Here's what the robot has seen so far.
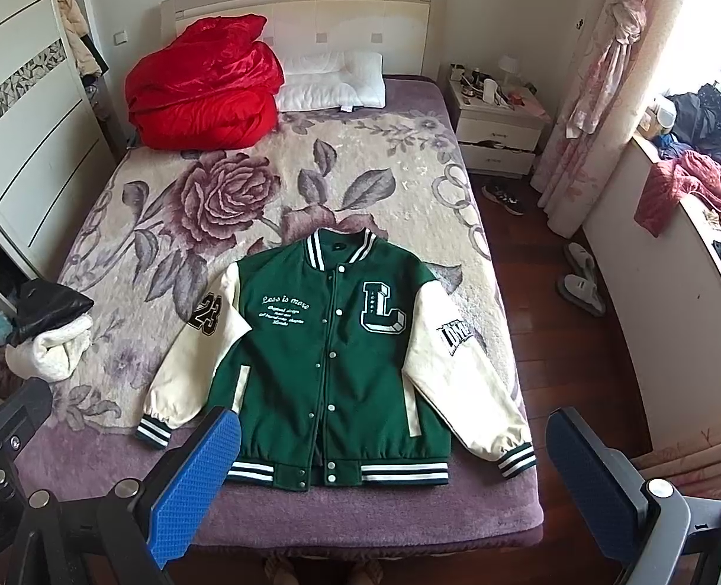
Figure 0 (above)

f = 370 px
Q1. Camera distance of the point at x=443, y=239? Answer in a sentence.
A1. From the lens, the point at x=443, y=239 is about 160 centimeters away.

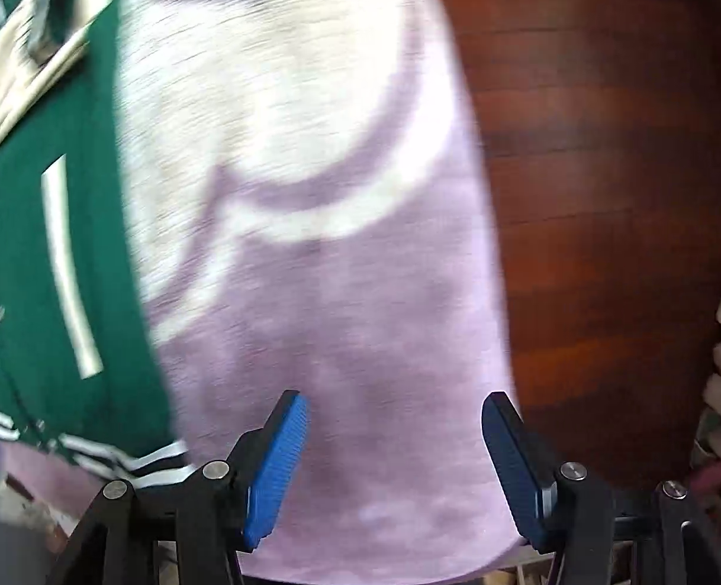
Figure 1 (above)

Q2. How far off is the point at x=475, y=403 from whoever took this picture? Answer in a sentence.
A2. As far as I can tell, the point at x=475, y=403 is 14 centimeters from the camera.

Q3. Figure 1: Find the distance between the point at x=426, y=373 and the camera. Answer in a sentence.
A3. The point at x=426, y=373 appears at a camera distance of 14 centimeters.

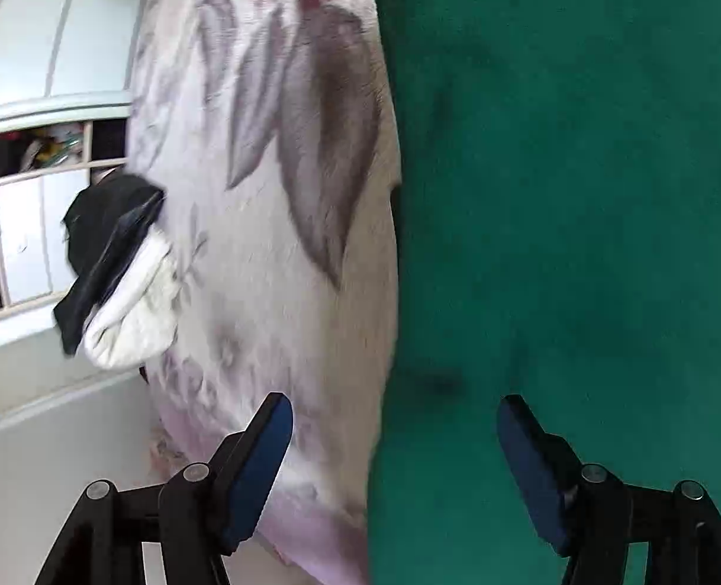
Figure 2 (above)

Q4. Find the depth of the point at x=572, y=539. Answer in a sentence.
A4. Along the camera's viewing axis, the point at x=572, y=539 is 6 centimeters out.

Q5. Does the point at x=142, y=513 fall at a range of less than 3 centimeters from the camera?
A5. No

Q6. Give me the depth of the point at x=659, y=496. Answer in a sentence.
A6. The distance from the camera to the point at x=659, y=496 is 6 centimeters.

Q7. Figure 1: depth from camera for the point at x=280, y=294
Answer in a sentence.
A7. Measured from the camera, the point at x=280, y=294 is 14 centimeters away.

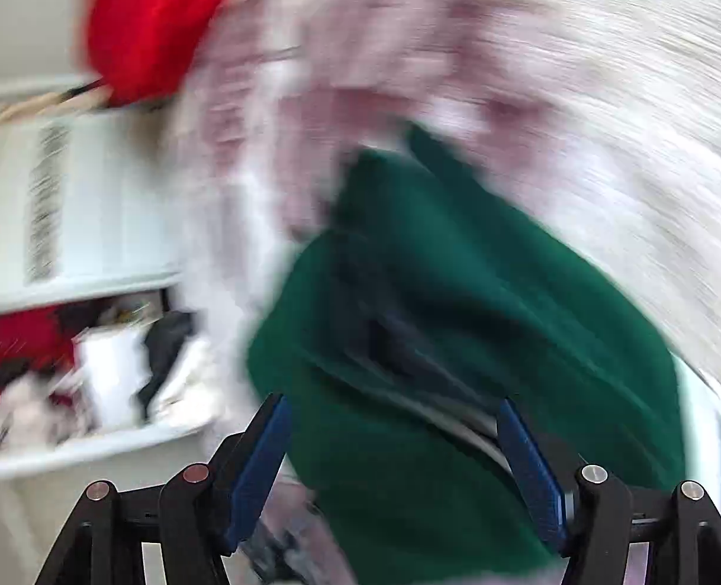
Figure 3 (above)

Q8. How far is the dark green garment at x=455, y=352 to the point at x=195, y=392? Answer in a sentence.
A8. The distance separating the dark green garment at x=455, y=352 and the point at x=195, y=392 is roughly 88 centimeters.

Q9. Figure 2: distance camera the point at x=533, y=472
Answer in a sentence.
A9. The point at x=533, y=472 appears at a camera distance of 8 centimeters.

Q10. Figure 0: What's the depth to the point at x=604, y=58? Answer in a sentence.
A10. The photo places the point at x=604, y=58 at a depth of 142 centimeters.

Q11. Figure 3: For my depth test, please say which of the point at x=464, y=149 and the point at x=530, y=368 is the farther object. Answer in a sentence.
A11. Of the point at x=464, y=149 and the point at x=530, y=368, the one farther from the camera is the point at x=464, y=149.

